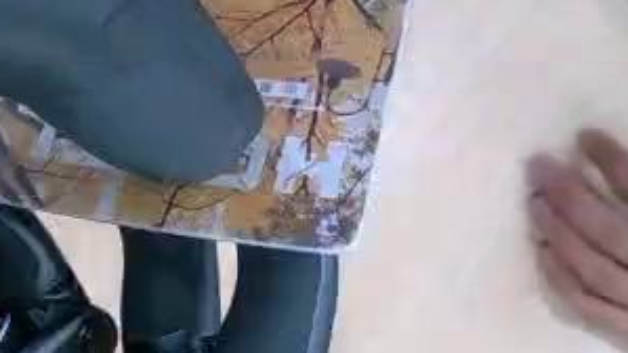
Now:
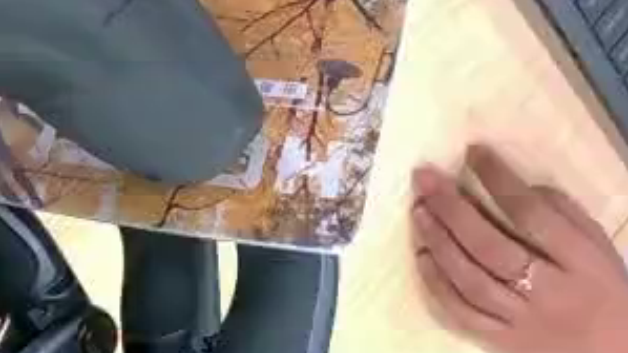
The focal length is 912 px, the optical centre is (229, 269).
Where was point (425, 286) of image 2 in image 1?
[546, 280]
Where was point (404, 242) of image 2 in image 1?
[516, 236]
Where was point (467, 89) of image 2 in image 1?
[574, 72]
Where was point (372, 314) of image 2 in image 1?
[494, 311]
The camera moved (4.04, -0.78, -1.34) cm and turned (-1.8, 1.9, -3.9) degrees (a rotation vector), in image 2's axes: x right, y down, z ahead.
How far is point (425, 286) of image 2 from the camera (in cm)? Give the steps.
In image 1: (546, 280)
Lens distortion: small
With the camera's turn undone = (546, 280) rotated by (1.8, -1.9, 3.9) degrees = (512, 272)
Disparity in x = 512 - 425 = 87 px
Pixels from centre = 512 - 229 = 283 px
Depth = (focal length × move right - pixels from centre × move ahead) / disparity = (912 × 4.04 - 283 × (-1.34)) / 87 = (3684.48 - (-379.22)) / 87 = 4063.7 / 87 = 46.7 cm
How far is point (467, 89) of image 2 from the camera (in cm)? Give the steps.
In image 1: (574, 72)
Lens distortion: small
With the camera's turn undone = (574, 72) rotated by (1.8, -1.9, 3.9) degrees = (556, 67)
Disparity in x = 556 - 467 = 89 px
Pixels from centre = 556 - 229 = 327 px
Depth = (focal length × move right - pixels from centre × move ahead) / disparity = (912 × 4.04 - 327 × (-1.34)) / 89 = (3684.48 - (-438.18)) / 89 = 4122.66 / 89 = 46.3 cm
